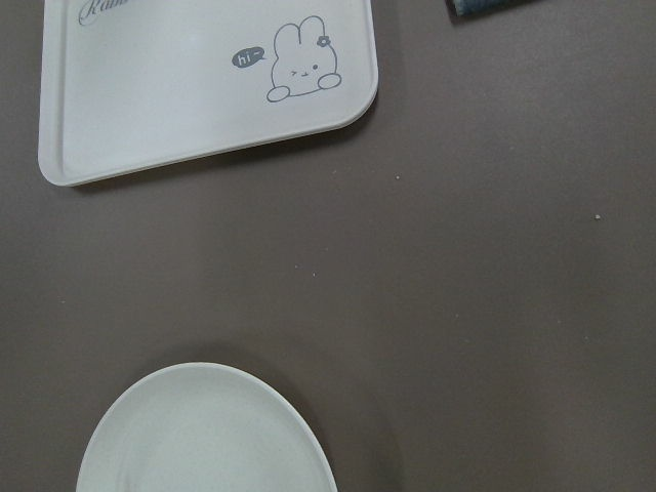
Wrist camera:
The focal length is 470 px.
Operator: Which one is more distant from the lens: point x=214, y=106 or point x=606, y=293? Reply in plain English.
Robot: Point x=214, y=106 is the farther one.
Operator: camera to point x=495, y=433 distance pls
Use inches. Reply in plain English.
Robot: 11.1 inches from the camera.
Operator: Out of point x=624, y=137 and point x=1, y=203, which is closer in? Reply in plain English.
Robot: Looks like point x=624, y=137.
Operator: what is distance between point x=631, y=380 and point x=606, y=293
Use inches. Reply in plain English.
Robot: 2.0 inches
Operator: what depth is point x=495, y=275 at
Use inches. Reply in plain English.
Robot: 11.6 inches, roughly.
Operator: If I'm looking through this camera, how far away is point x=631, y=380? Use inches. Reply in plain English.
Robot: 10.4 inches from the camera.
Operator: Could you work out the distance between point x=624, y=137 and point x=214, y=106? Use inches. Reply in plain English.
Robot: It's about 11.4 inches.
Operator: Straight-line distance, point x=495, y=275 to point x=1, y=203? Use inches. Reply in plain English.
Robot: My estimate is 17.2 inches.
